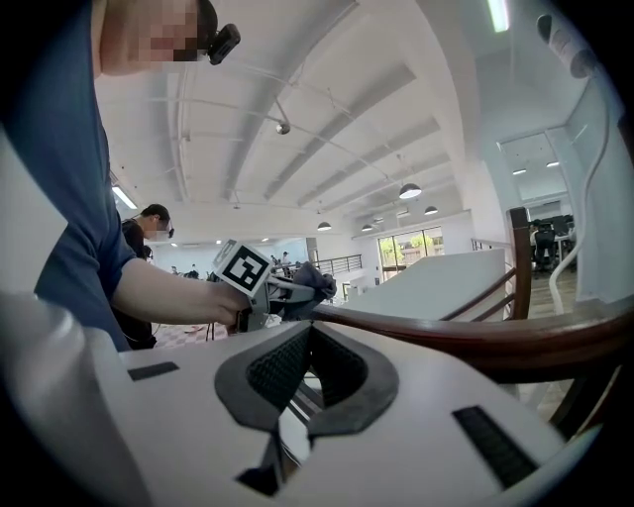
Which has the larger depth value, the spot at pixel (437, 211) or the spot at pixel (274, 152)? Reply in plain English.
Looking at the spot at pixel (437, 211) and the spot at pixel (274, 152), the one further back is the spot at pixel (437, 211).
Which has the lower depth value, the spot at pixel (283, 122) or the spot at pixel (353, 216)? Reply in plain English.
Of the spot at pixel (283, 122) and the spot at pixel (353, 216), the shallower in depth is the spot at pixel (283, 122).
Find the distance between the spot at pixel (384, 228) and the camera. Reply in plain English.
Relative to the camera, the spot at pixel (384, 228) sits at a depth of 614 cm.
